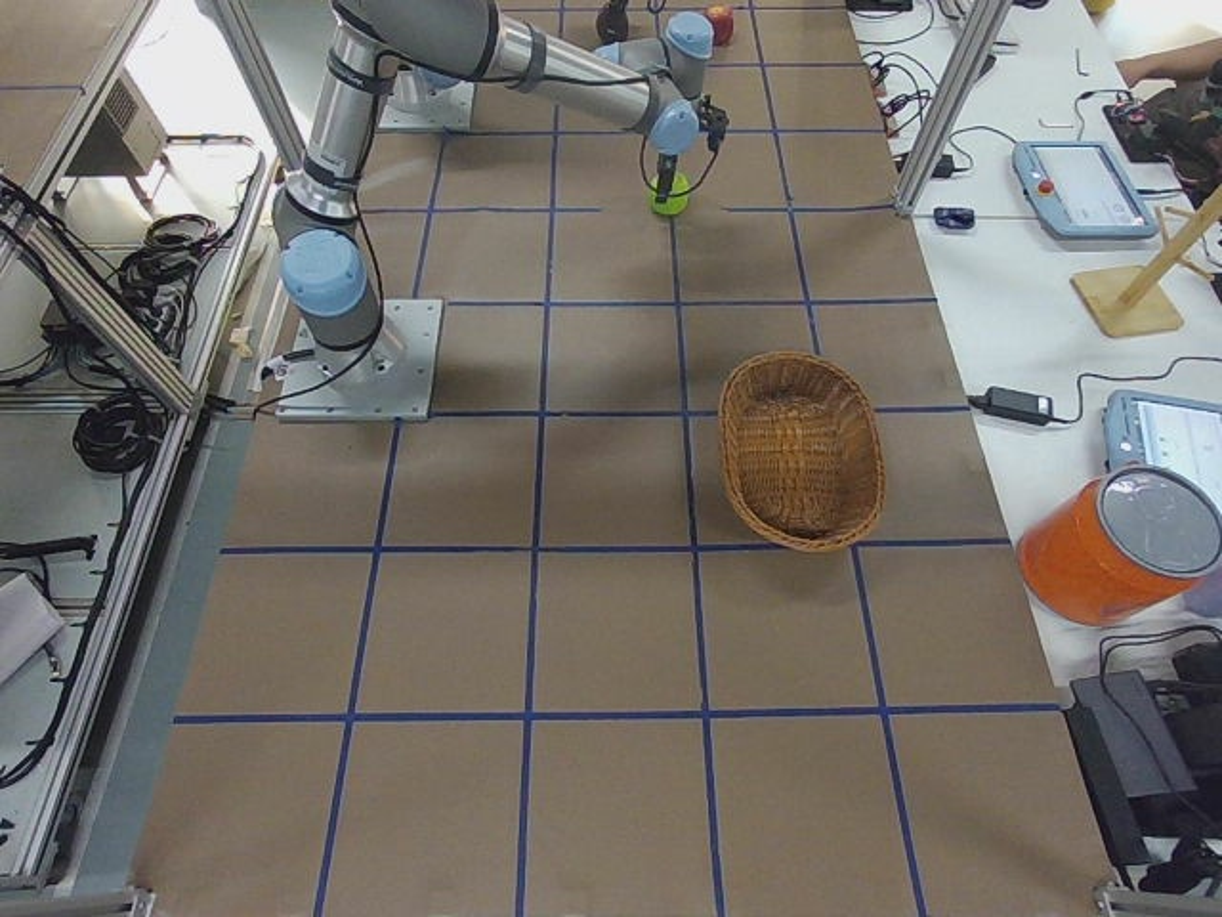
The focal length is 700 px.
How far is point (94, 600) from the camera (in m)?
1.70
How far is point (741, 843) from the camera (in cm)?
87.1
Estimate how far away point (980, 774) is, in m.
0.91
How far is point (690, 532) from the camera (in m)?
1.07
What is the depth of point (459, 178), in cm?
146.8
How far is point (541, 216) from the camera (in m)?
1.41
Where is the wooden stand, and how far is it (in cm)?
(1123, 300), 137.1 cm
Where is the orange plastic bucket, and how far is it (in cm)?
(1104, 551), 93.6 cm
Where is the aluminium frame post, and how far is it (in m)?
(978, 41), 1.101 m
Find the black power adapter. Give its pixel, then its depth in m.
(1032, 405), 1.246 m
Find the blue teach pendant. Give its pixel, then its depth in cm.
(1075, 190), 151.8 cm
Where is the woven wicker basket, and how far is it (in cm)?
(802, 446), 112.7 cm
